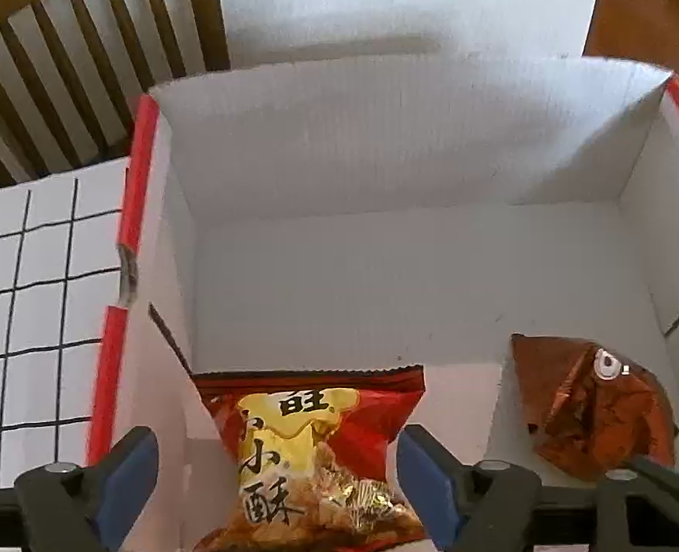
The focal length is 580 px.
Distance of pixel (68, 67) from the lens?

Maybe 73.3 centimeters.

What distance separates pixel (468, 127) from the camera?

29.9 centimeters, roughly.

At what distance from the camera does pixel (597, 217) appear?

It's 34.6 centimeters away.

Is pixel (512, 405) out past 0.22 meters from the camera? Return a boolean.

True

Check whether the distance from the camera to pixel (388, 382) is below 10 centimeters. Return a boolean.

False

